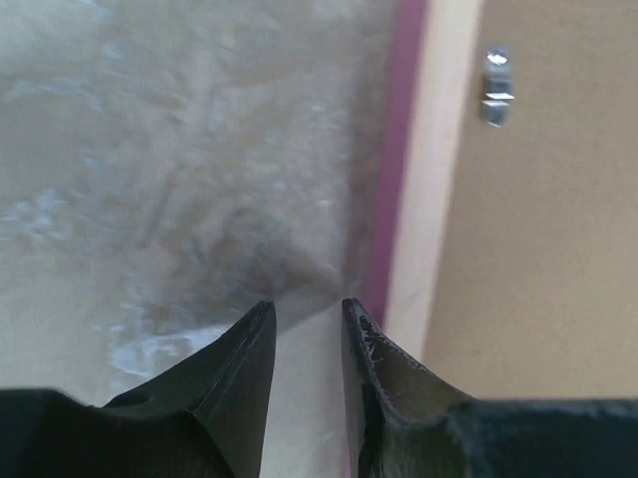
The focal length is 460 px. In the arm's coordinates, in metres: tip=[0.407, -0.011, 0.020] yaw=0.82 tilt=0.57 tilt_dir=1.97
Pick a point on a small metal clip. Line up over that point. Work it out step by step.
Small metal clip: pixel (497, 63)
Where the gripper would land: (305, 300)
Gap right in the picture ≈ 0.063 m
Gap up in the picture ≈ 0.076 m
Picture right, in the arm's axes = (cos(yaw), sin(yaw)) = (cos(0.82), sin(0.82)) = (0.682, 0.731)
Picture up, in the arm's axes = (-sin(yaw), cos(yaw)) = (-0.731, 0.682)
Move = gap right × picture right + gap up × picture up = 0.063 × (0.682, 0.731) + 0.076 × (-0.731, 0.682) = (-0.013, 0.098) m
New position = tip + move = (0.407, -0.011) + (-0.013, 0.098) = (0.394, 0.087) m
Distance to move = √((-0.013)² + 0.098²) = 0.099 m
Already lined up (within 0.02 m)? 0.099 ≥ 0.02, so no
